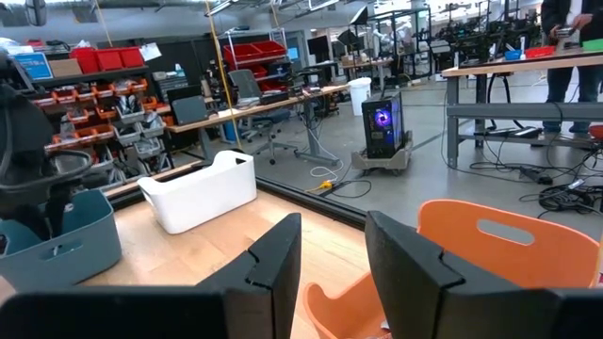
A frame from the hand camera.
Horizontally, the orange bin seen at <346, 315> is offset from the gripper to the right.
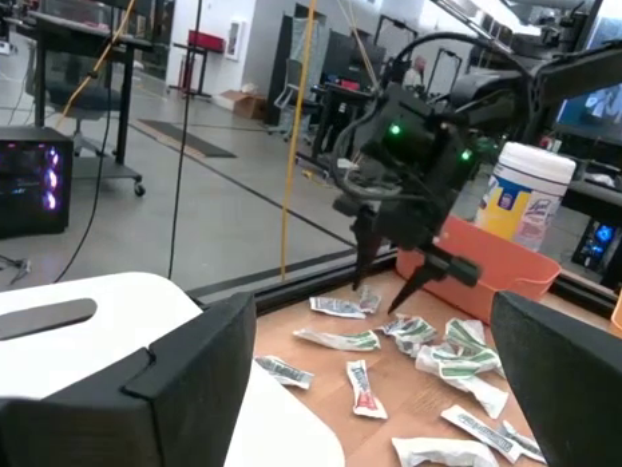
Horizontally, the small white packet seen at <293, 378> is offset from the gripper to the left.
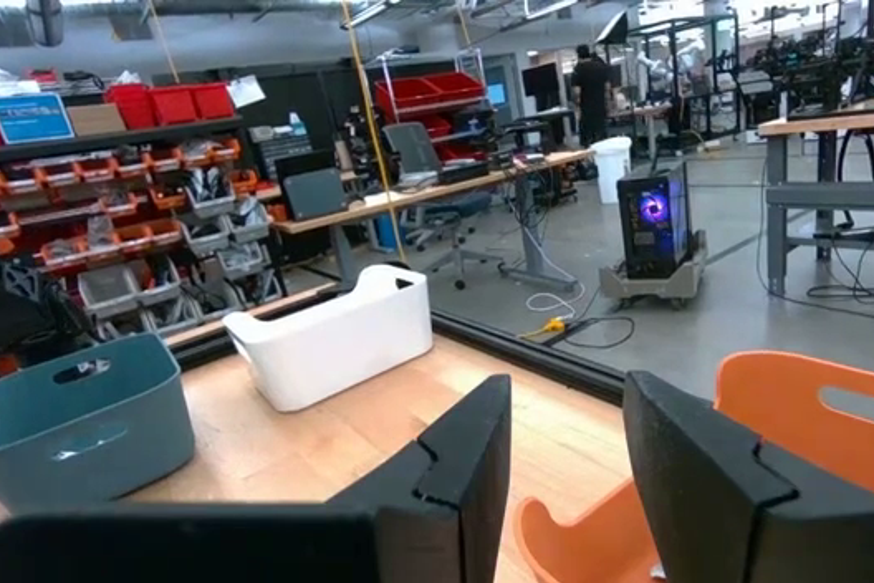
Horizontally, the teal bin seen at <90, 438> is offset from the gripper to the left.
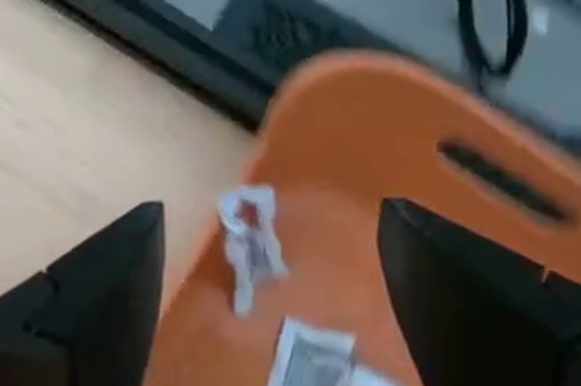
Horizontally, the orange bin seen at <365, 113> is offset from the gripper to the right.
